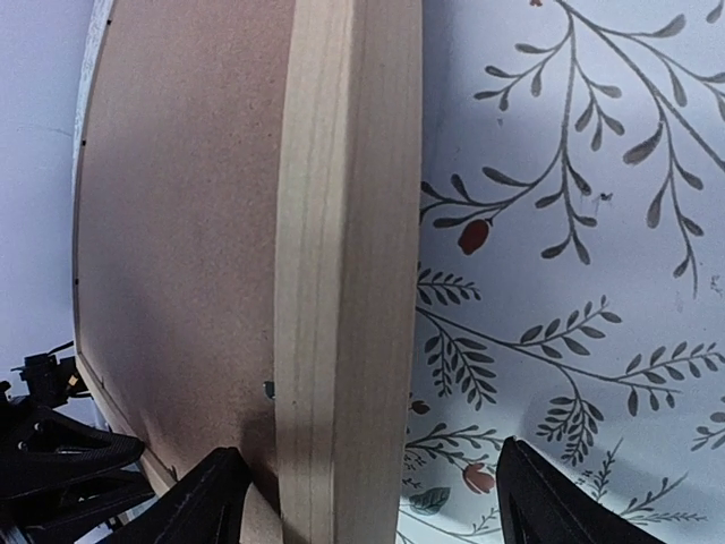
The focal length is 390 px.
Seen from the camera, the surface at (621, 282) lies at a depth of 8cm.
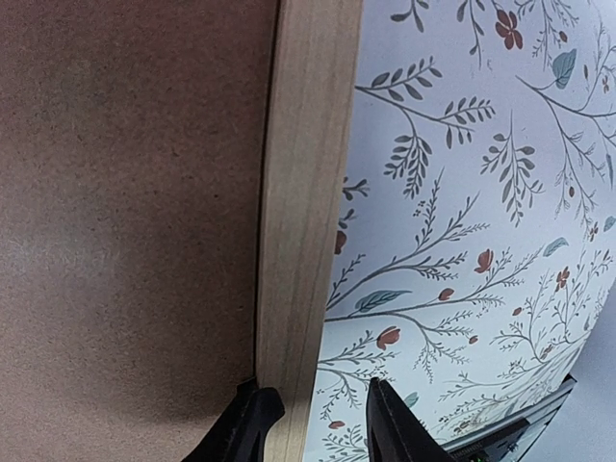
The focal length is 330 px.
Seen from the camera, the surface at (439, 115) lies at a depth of 10cm.
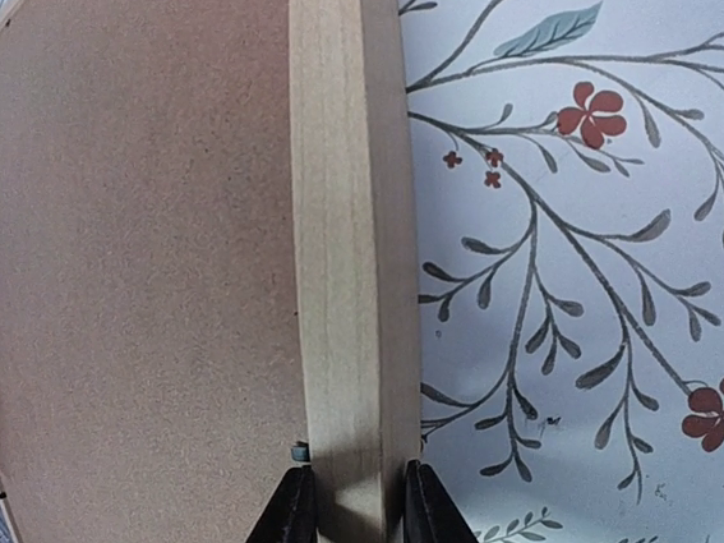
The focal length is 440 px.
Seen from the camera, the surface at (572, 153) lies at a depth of 9cm.
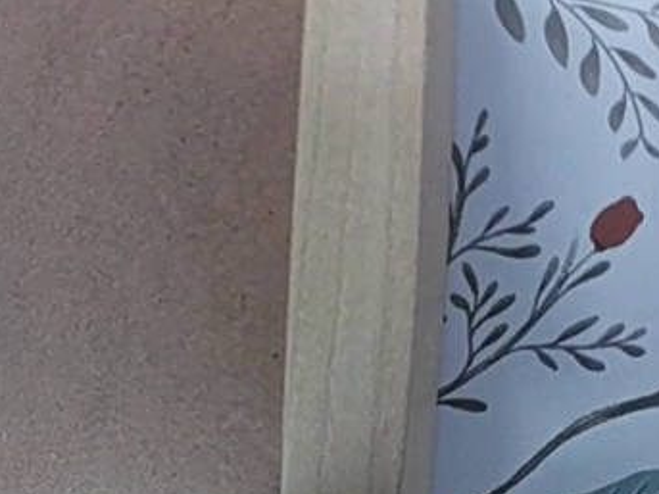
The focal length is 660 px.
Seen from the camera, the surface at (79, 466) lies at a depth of 12cm.
